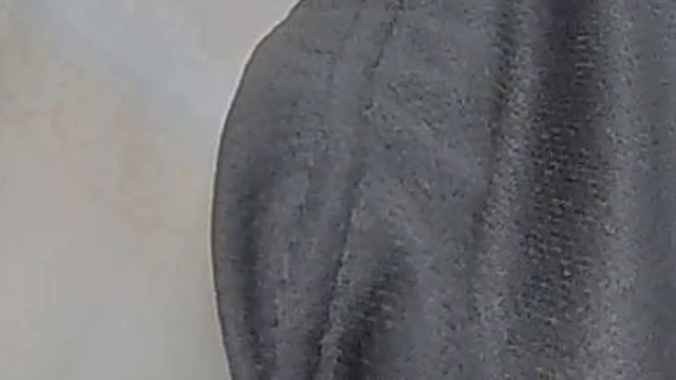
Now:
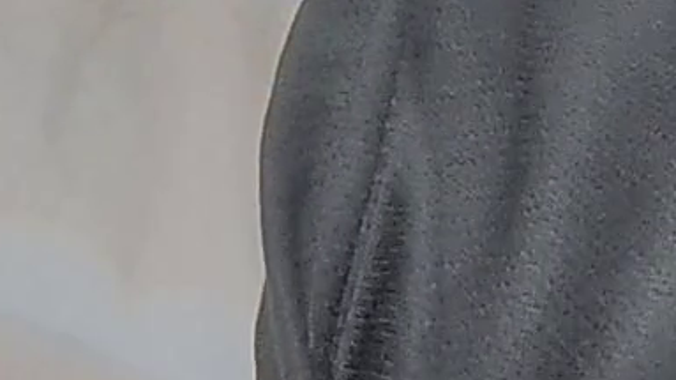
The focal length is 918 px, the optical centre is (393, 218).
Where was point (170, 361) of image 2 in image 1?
out of view
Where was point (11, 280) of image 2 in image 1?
out of view
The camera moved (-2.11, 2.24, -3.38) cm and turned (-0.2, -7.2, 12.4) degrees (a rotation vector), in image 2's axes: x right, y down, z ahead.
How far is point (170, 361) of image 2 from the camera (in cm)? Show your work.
Same point in image 1: out of view, so can't triangulate
Estimated depth ≈ 14.4 cm
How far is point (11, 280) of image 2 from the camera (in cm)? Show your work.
Same point in image 1: out of view, so can't triangulate
Estimated depth ≈ 14.4 cm
